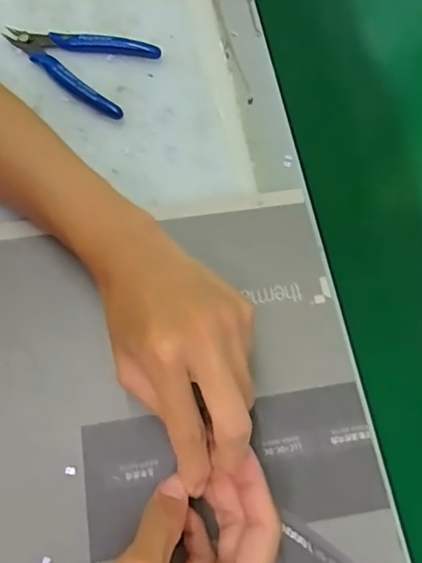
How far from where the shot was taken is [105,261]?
298 mm

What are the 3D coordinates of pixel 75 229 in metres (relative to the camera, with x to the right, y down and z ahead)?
(-0.080, -0.030, 0.309)

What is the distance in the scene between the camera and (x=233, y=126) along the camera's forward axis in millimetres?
414

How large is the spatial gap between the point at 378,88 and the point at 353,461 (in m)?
0.451

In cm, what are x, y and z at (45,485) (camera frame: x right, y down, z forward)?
(-9.4, 11.5, 30.9)

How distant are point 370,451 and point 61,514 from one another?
0.594 ft

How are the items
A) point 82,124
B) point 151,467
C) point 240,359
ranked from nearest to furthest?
1. point 240,359
2. point 151,467
3. point 82,124

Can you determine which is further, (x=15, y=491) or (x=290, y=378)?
(x=290, y=378)

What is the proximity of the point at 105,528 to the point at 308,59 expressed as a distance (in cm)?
53.9

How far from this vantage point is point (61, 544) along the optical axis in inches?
11.76

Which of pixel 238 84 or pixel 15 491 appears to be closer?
pixel 15 491

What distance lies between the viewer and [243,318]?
0.283m

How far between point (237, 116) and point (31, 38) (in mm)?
180

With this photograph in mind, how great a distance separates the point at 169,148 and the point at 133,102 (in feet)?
0.172

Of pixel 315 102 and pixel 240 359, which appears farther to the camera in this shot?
pixel 315 102

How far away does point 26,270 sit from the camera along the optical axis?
34.8 centimetres

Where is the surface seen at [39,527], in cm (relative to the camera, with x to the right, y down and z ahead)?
(-9.5, 13.5, 30.1)

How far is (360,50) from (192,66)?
0.267 meters

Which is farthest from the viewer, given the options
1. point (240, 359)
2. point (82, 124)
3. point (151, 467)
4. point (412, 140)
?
point (412, 140)

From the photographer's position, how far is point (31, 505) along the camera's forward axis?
0.305 metres

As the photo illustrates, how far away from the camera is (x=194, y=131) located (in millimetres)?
403

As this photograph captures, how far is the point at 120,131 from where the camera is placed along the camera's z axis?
0.397 metres

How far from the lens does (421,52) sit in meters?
0.599
